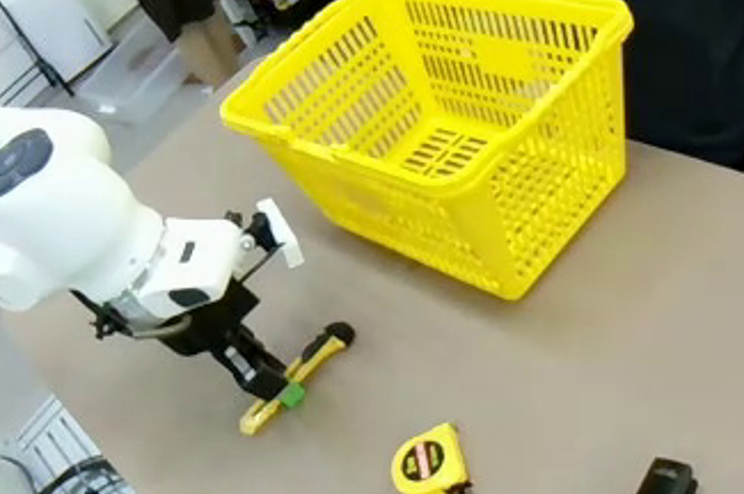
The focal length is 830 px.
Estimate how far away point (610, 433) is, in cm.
65.1
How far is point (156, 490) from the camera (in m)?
0.775
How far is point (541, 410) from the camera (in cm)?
68.5
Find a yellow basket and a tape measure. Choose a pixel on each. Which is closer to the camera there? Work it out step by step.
Yellow basket: pixel (440, 110), depth ≈ 94.6 cm
Tape measure: pixel (431, 474), depth ≈ 65.6 cm
Depths: 65.6 < 94.6
Closer to the camera: tape measure
